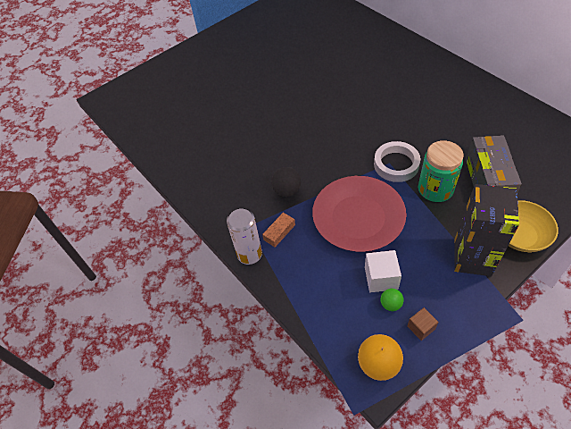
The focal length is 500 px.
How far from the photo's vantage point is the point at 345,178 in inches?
44.17

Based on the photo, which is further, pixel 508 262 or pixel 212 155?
pixel 212 155

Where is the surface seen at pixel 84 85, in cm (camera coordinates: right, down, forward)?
(-97.2, -62.3, 241.0)

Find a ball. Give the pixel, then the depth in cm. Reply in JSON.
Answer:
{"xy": [392, 299], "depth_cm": 92.4}

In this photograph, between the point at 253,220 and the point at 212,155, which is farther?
the point at 212,155

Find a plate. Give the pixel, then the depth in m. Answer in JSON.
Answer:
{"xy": [359, 214], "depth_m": 1.085}

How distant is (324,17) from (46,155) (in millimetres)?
1358

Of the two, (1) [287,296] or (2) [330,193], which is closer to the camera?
(1) [287,296]

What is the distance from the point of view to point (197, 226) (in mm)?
1105

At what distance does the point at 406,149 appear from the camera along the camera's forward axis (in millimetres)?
1162

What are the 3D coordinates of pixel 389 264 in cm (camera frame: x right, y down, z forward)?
(19.8, 9.4, 94.9)

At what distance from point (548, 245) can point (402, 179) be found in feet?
1.06

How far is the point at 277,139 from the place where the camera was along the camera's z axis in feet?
4.06

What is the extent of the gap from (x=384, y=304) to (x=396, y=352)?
111 millimetres

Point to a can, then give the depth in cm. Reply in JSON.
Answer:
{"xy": [244, 236], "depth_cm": 94.8}

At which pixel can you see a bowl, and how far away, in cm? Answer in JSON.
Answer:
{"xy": [533, 228], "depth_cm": 103.1}

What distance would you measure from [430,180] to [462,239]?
15.8 centimetres

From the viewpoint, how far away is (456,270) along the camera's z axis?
986mm

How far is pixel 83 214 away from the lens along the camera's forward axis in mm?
1952

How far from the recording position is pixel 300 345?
3.095 ft

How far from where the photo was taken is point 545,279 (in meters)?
1.62
